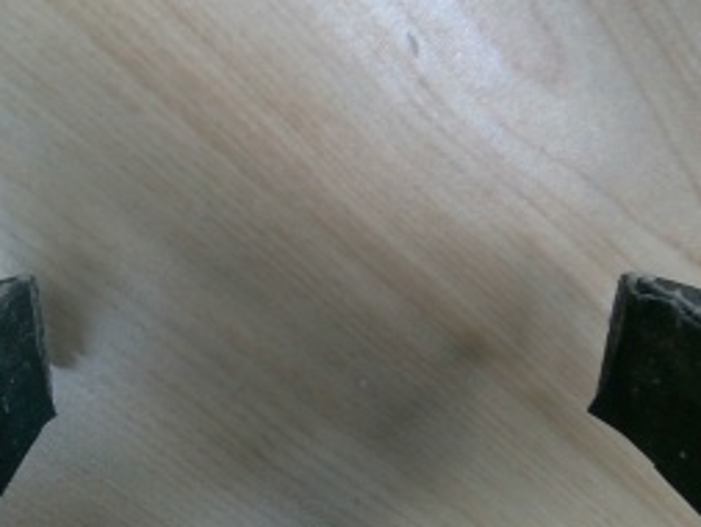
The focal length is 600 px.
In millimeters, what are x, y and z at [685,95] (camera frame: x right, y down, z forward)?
(54, -27, 103)

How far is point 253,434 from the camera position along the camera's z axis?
105mm

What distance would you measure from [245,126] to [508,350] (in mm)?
60

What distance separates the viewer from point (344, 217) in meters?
0.098

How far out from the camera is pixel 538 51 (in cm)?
9.7

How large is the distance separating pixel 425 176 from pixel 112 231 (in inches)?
1.98

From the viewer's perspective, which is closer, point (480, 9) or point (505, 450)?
point (480, 9)

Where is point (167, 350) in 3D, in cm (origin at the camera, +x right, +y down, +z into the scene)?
(-3.1, 1.5, 9.8)

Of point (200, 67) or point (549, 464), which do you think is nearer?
point (200, 67)

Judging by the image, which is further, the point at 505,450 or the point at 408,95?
the point at 505,450

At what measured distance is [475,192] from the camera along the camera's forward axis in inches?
3.97

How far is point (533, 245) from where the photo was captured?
10.5 centimetres

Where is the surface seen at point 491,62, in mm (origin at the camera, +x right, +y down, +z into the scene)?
(21, -31, 95)

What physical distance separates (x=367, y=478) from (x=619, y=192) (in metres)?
0.067

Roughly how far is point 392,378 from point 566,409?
0.035m

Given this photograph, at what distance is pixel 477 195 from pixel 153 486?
7.6 cm

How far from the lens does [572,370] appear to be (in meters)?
0.114

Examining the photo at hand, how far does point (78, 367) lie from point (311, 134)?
0.178 feet

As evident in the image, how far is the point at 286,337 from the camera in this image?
102mm

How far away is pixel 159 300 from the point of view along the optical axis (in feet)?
0.314

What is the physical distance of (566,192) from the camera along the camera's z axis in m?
0.104
